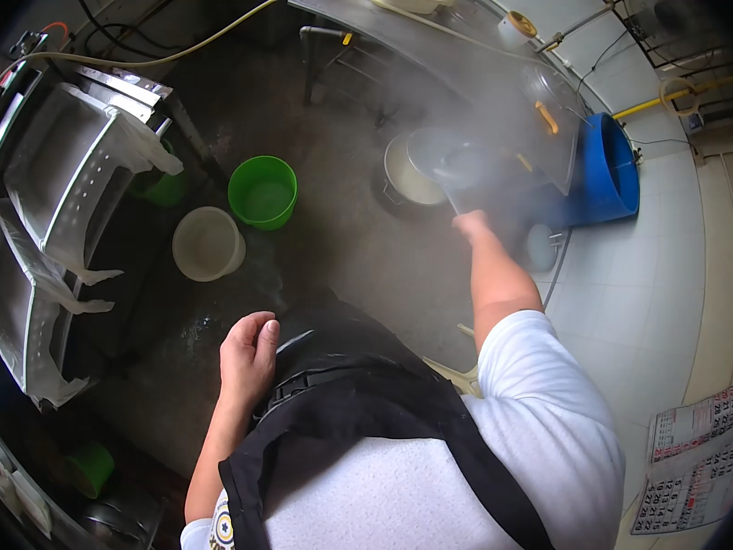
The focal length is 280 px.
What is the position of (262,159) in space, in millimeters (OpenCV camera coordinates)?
(-412, -459, 997)

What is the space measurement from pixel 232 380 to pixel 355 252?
111.2 cm

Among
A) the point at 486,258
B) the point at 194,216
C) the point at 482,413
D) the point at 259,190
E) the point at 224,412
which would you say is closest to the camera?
the point at 482,413

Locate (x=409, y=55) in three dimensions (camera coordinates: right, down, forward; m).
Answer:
(0.138, -0.703, 0.694)

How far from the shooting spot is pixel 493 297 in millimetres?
384

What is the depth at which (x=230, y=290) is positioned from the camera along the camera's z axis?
1239 millimetres

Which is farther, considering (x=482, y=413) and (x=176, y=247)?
(x=176, y=247)

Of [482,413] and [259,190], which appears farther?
[259,190]

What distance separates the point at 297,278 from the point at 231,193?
1.669 feet

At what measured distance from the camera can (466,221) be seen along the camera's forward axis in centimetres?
60.2

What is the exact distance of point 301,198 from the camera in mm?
1361

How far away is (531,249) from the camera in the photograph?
1.368m

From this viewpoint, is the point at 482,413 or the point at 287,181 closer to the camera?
the point at 482,413

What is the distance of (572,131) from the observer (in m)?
0.843

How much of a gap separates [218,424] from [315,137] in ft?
4.580

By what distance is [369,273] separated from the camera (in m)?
1.400

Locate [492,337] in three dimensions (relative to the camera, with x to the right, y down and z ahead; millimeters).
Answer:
(149, 73, 304)

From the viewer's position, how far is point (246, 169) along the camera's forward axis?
3.250ft

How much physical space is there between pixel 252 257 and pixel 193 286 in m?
0.336

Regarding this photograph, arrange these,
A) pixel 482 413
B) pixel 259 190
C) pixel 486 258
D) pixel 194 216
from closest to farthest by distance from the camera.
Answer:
pixel 482 413
pixel 486 258
pixel 194 216
pixel 259 190

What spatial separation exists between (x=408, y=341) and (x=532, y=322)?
1202 mm

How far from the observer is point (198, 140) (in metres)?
0.770

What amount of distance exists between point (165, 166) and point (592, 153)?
62.83 inches
